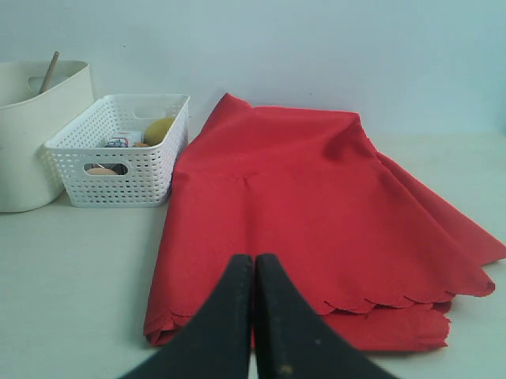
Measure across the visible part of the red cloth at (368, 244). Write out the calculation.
Physical size ≈ 33.9 cm
Edges: (167, 216), (487, 262)
Apparent size = √((487 − 167)² + (262 − 216)²) = 323 px
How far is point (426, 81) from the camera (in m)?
0.64
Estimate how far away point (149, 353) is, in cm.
32.1
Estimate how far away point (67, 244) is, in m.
0.45
